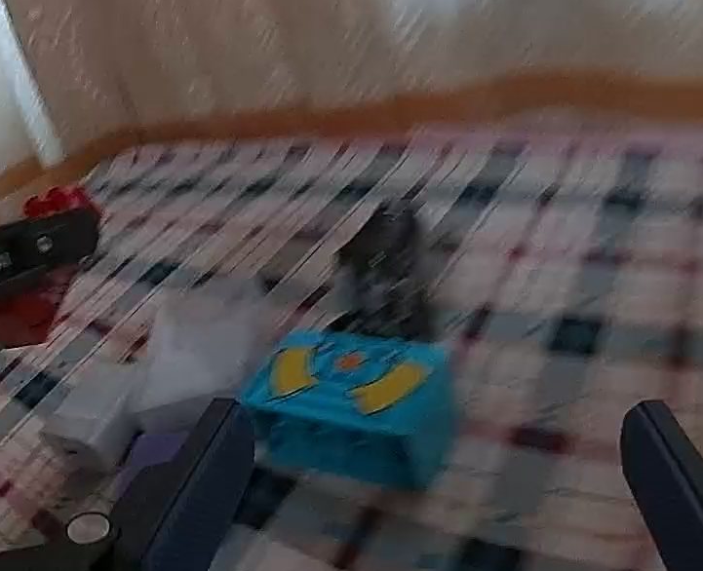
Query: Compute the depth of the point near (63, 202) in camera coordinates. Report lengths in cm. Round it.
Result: 22 centimetres
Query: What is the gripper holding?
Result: Nothing, its fingers are open
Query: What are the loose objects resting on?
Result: A plaid cloth
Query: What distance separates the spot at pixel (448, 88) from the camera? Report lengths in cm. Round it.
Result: 40 centimetres
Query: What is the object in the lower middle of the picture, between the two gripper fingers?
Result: It is a bright blue, box-shaped object with yellow and orange markings on top.
